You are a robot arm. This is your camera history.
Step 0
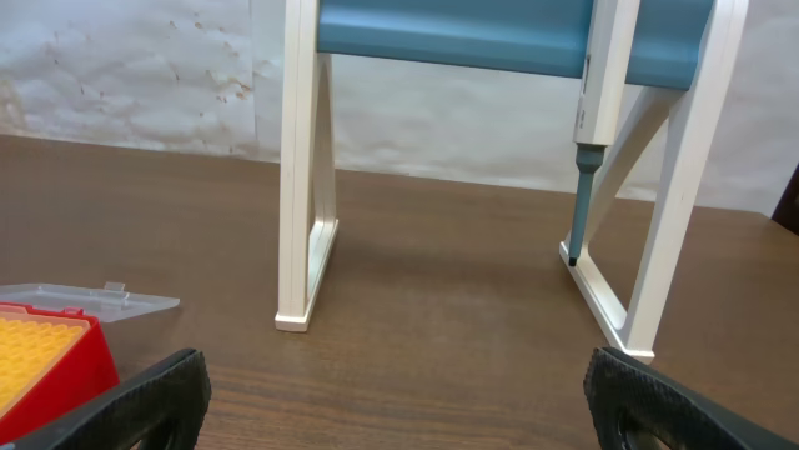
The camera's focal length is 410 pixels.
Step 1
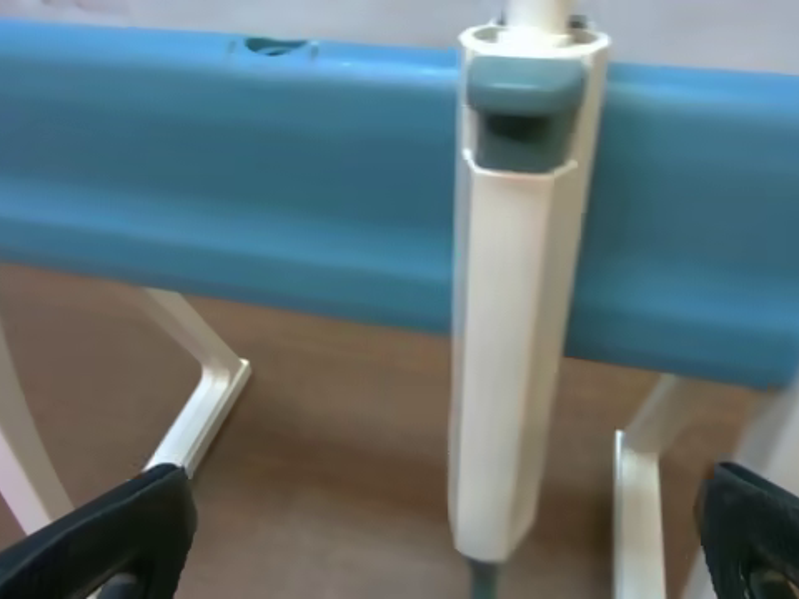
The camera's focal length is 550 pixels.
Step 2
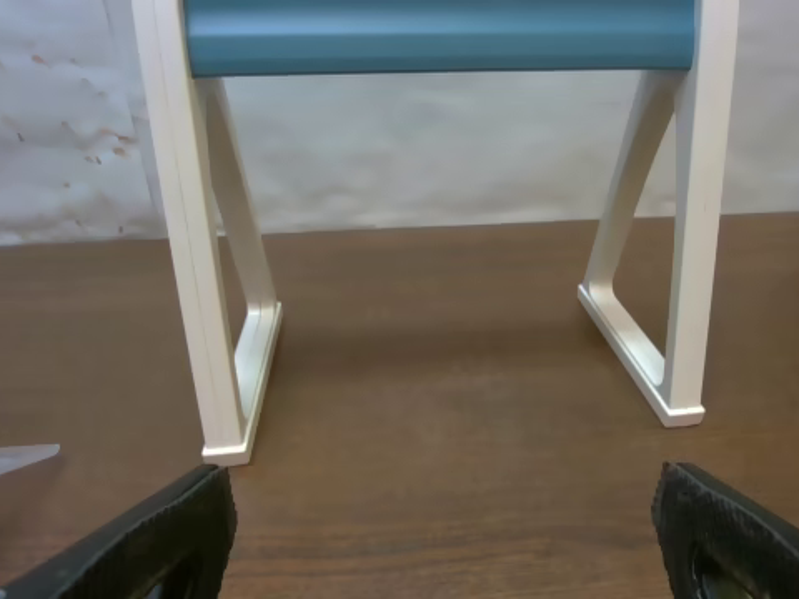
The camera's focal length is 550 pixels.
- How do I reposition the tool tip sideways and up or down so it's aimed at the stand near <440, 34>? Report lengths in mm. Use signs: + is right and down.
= -7, -63
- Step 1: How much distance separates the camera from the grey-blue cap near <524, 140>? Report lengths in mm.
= 96
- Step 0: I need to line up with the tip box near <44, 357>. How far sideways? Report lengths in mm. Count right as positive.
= -200
